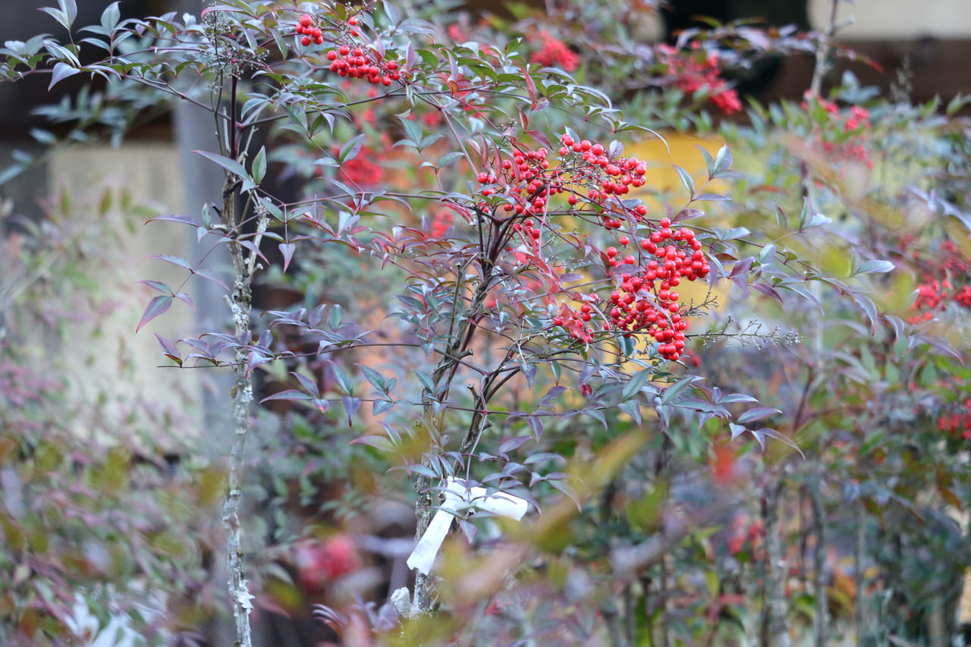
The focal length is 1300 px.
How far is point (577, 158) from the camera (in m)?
0.797
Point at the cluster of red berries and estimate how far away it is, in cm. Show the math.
Pixel: (611, 210)
Endpoints: (517, 148), (683, 353)
Apparent size = sqrt((683 - 517)**2 + (353 - 148)**2) = 264 px
True size ~ 16.2 cm
Depth = focal length * true size / apparent size = 1300 * 16.2 / 264 = 79.8 cm
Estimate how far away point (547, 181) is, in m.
0.786
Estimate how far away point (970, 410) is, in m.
1.111
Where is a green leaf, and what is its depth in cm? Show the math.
Pixel: (230, 168)
Endpoints: (193, 151), (256, 184)
Apparent size = sqrt((256 - 193)**2 + (184 - 151)**2) = 71 px
True size ~ 4.4 cm
Depth = focal length * true size / apparent size = 1300 * 4.4 / 71 = 80.6 cm
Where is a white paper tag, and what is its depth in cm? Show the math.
Pixel: (457, 509)
Endpoints: (408, 557), (505, 492)
Apparent size = sqrt((505 - 408)**2 + (557 - 492)**2) = 117 px
True size ~ 7.1 cm
Depth = focal length * true size / apparent size = 1300 * 7.1 / 117 = 78.9 cm
